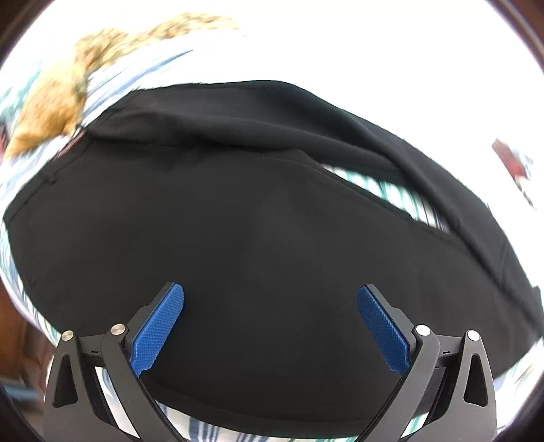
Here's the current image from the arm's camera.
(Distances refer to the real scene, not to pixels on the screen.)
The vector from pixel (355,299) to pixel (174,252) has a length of 15.0 centimetres.
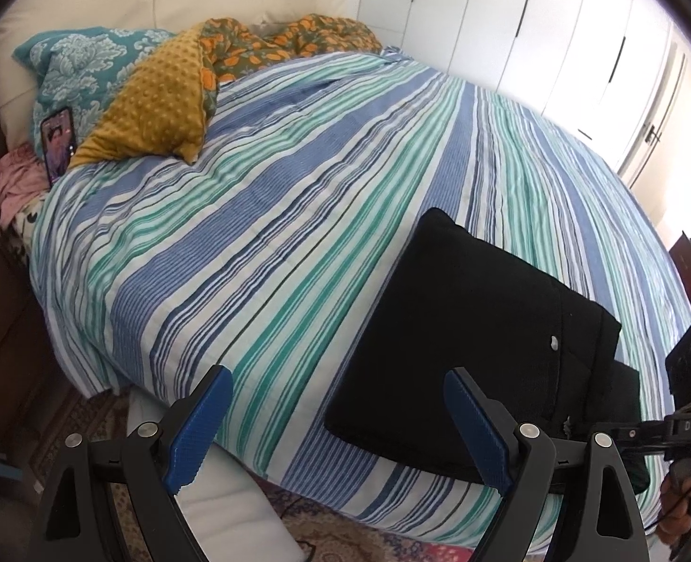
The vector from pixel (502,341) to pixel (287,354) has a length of 16.2 centimetres.
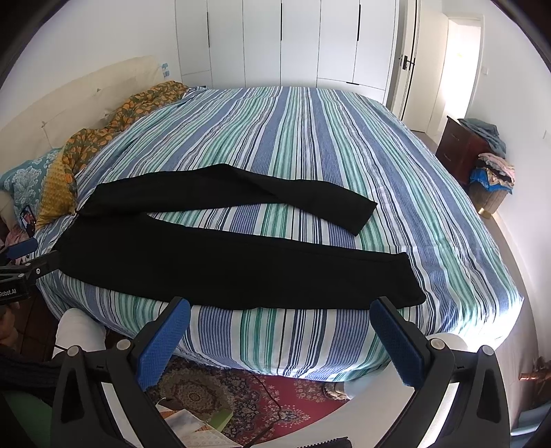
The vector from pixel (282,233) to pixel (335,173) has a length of 27.6 centimetres.
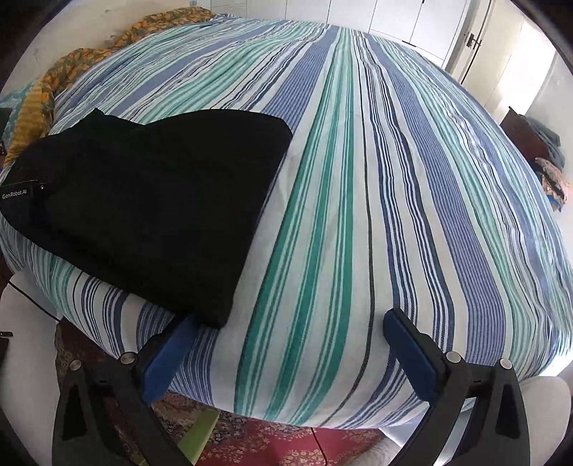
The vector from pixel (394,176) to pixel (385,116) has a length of 15.3 centimetres.
